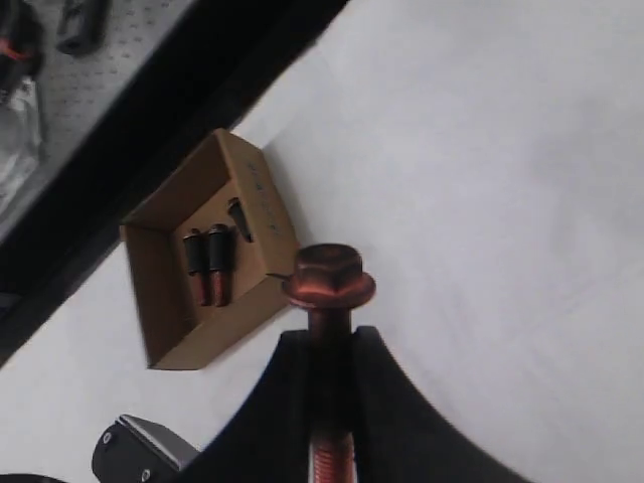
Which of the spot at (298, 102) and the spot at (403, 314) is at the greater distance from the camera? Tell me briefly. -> Farther: the spot at (298, 102)
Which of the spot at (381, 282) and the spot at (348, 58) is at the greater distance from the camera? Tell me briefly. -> Farther: the spot at (348, 58)
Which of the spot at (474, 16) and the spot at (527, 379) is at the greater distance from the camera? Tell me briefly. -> Farther: the spot at (474, 16)
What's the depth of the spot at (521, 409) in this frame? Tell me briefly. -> 10.1 inches from the camera.
